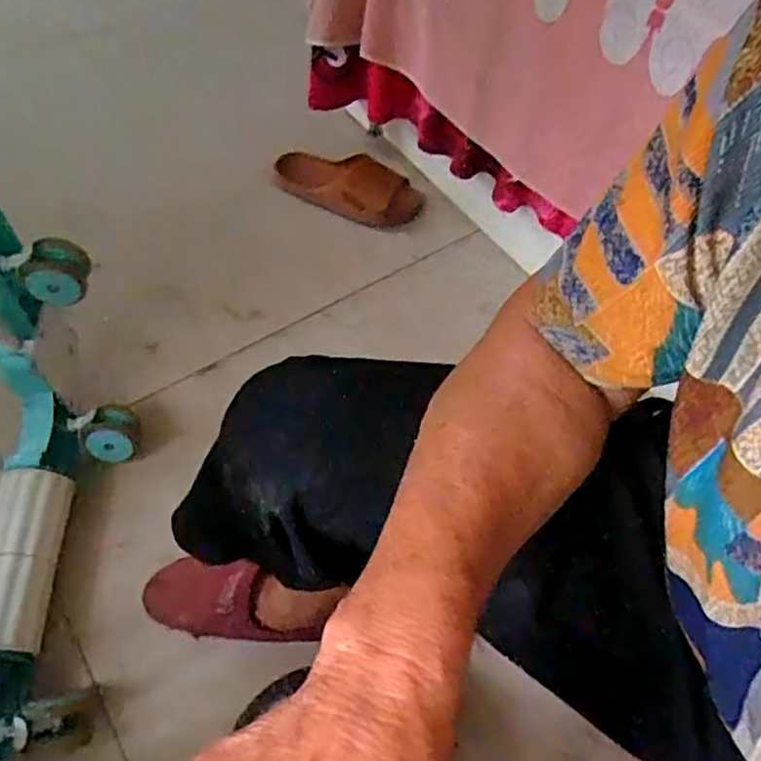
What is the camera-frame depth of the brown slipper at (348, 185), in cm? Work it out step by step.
Edge pixels: (281, 155), (420, 213)
Real span across the view ≈ 22.9 cm
Span in the image = √((420 - 281)² + (213 - 155)²) = 151 px
Focal length ≈ 660 px
Distance from the camera = focal length × real span / span in the image = 660 × 22.9 / 151 = 100.1 cm
